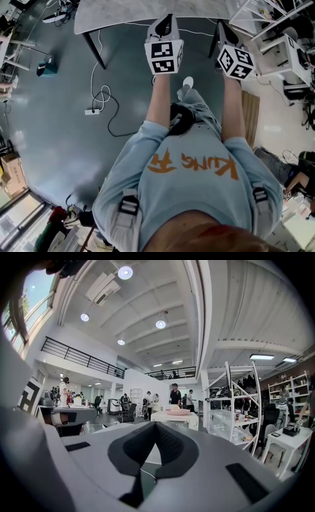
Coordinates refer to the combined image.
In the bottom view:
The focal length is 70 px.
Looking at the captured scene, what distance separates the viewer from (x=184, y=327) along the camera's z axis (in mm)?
4174

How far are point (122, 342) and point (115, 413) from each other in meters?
4.749

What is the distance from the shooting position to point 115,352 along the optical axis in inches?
211.53

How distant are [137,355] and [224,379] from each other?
7293 millimetres

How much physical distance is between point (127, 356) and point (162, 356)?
338.5 centimetres

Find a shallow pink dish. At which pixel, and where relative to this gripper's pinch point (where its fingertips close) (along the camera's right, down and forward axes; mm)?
(178, 412), offset (191, 181, 496)

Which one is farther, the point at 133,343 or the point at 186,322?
the point at 133,343

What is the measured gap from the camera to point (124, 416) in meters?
2.150

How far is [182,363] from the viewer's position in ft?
24.865

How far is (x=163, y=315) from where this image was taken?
353.0cm

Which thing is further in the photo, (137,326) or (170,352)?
(170,352)

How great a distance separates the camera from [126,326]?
165.04 inches

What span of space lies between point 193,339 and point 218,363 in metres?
2.685

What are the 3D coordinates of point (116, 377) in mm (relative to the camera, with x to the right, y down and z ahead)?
(-3120, -585, 5334)

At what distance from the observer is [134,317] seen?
3629 mm

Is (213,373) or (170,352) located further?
(170,352)

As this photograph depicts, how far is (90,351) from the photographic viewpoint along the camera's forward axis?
377.5 cm

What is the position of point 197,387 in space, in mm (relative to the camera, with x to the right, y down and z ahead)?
(3214, 179, 5461)

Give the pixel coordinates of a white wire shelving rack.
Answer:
[231,408]
